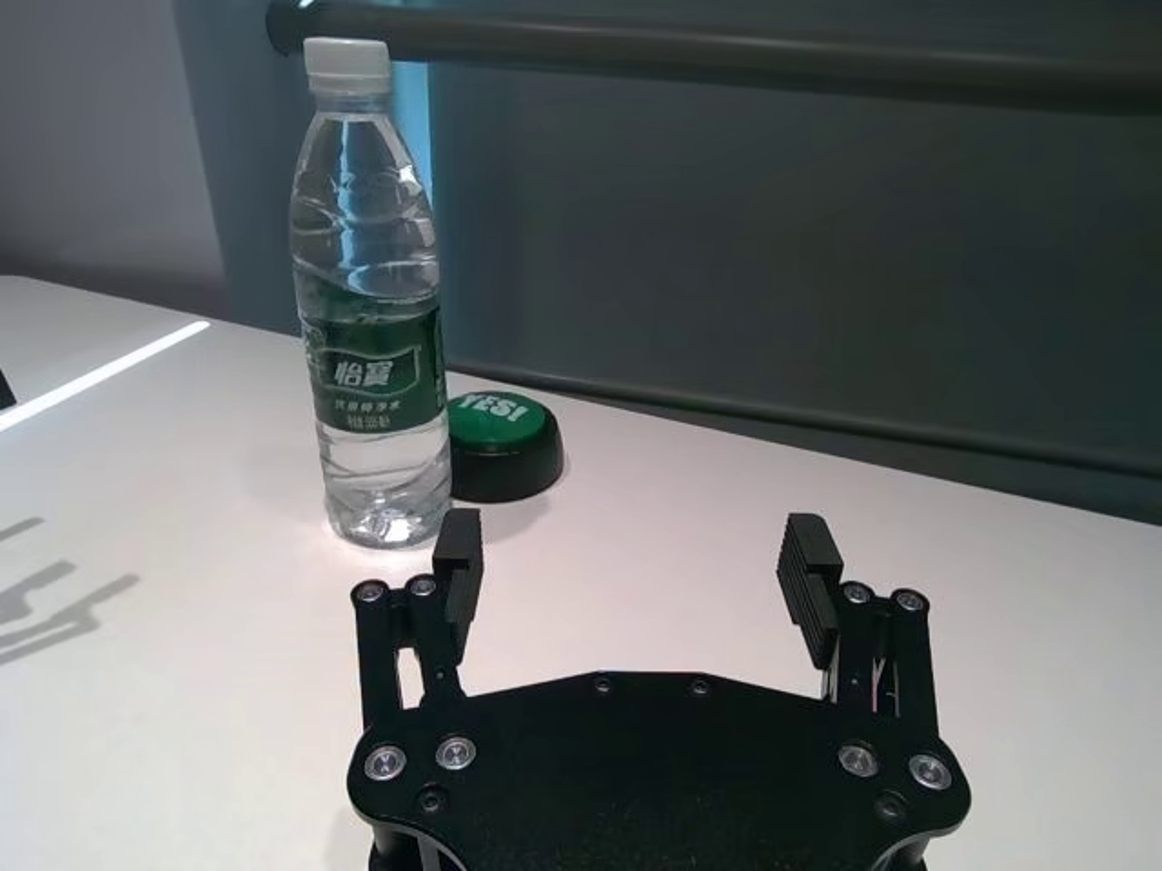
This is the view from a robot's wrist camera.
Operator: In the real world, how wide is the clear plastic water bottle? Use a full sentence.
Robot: The real-world width of the clear plastic water bottle is close to 6.0 cm.
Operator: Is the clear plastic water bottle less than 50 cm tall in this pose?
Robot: yep
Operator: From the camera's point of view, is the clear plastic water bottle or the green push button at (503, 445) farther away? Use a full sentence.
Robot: As for the green push button at (503, 445) and the clear plastic water bottle, the farther away is the green push button.
